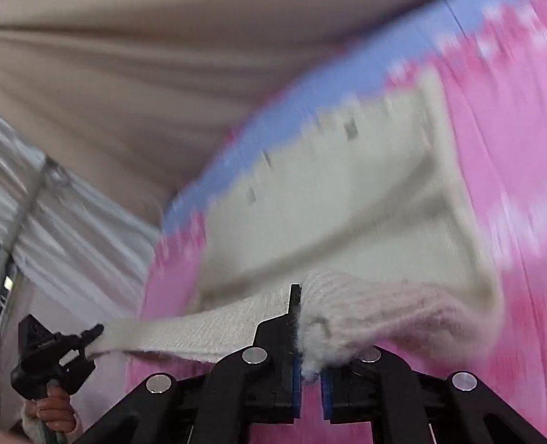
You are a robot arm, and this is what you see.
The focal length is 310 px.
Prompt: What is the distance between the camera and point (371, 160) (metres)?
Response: 0.345 m

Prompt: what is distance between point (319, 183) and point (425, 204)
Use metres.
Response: 0.160 m

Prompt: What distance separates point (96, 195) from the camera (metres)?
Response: 0.832 m

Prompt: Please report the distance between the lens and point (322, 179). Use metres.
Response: 0.401 m

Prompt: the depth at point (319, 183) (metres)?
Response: 0.401 m

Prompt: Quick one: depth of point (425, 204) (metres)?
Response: 0.271 m

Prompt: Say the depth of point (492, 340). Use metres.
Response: 0.177 m

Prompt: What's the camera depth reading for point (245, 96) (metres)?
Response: 0.730 m

